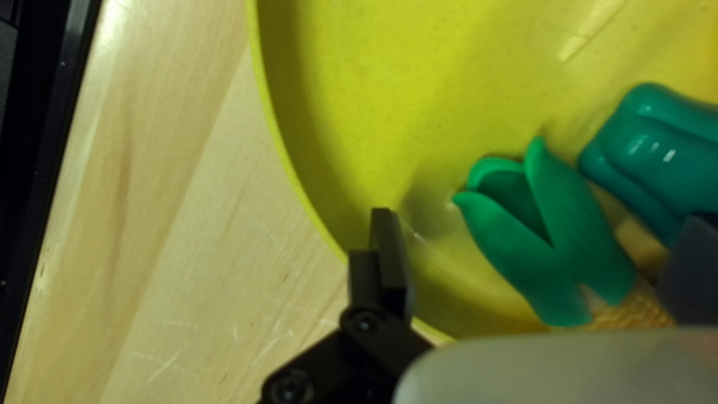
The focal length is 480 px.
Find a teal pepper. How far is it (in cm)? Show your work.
Position in the image: (684, 156)
Opposite edges: (659, 238), (705, 105)
Apparent size = √((705 - 659)² + (238 - 105)²) = 141 px
Physical size ≈ 4.1 cm
Distance = focal length × physical size / apparent size = 480 × 4.1 / 141 = 14.0 cm
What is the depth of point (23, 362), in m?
0.226
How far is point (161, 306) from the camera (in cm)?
20.5
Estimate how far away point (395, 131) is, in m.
0.156
